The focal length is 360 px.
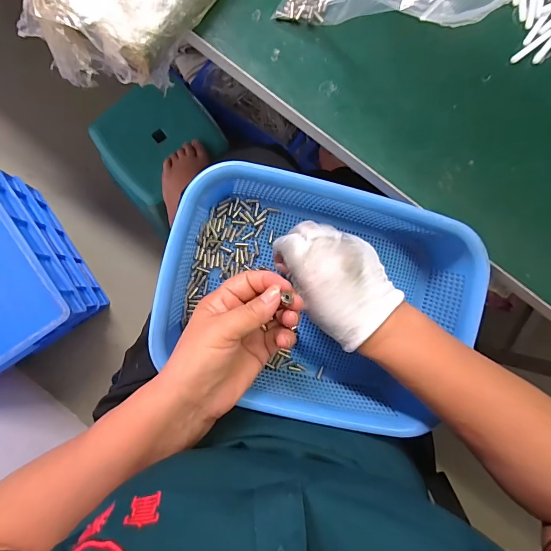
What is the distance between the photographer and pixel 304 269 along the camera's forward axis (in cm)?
31.5

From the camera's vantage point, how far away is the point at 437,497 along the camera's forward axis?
431 mm

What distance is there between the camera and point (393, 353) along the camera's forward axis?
31.2cm

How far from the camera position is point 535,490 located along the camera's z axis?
0.974ft

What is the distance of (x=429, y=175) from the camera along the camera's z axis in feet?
1.139

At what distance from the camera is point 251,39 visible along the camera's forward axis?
1.076 ft

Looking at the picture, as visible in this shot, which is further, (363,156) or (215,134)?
(215,134)

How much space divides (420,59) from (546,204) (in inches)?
7.39

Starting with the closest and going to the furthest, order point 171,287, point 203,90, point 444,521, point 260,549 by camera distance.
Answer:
point 260,549, point 444,521, point 171,287, point 203,90

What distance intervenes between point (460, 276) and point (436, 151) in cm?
12.4

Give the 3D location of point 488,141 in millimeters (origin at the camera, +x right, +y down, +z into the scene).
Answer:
(206, -134, 359)

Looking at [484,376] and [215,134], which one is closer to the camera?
[484,376]

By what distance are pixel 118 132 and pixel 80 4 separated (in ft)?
1.644

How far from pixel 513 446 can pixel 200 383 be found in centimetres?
24.2

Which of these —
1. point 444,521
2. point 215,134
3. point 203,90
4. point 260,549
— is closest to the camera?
point 260,549

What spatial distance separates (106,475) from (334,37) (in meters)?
0.424

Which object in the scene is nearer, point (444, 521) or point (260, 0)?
point (444, 521)

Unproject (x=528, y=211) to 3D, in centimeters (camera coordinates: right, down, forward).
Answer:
(24.2, -6.4, 36.2)

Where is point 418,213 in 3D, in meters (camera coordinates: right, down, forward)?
(0.128, -0.059, 0.335)

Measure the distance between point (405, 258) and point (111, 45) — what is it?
35.1cm

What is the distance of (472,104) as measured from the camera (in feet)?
1.171

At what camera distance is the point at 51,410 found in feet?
3.013

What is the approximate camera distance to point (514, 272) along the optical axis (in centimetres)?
35.5
